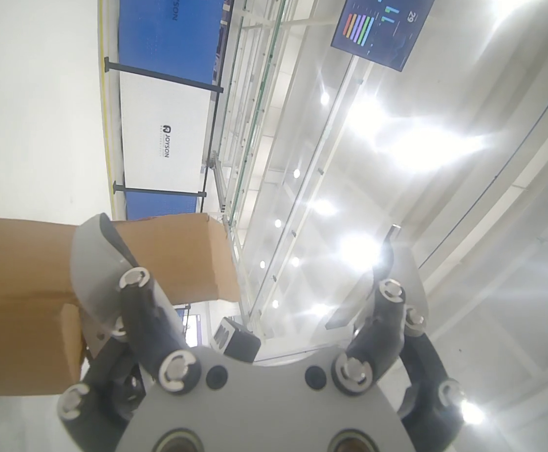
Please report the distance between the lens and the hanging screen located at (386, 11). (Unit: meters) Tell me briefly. 2.34 m from the camera.
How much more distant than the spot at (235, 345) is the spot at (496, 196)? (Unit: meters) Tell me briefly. Just about 3.50 m.
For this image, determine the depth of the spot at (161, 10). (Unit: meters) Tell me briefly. It's roughly 2.04 m from the lens.
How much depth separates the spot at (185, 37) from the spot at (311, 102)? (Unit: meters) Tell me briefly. by 2.92 m
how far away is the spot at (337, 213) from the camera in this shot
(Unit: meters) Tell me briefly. Roughly 5.72 m from the viewpoint.
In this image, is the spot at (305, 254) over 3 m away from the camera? yes
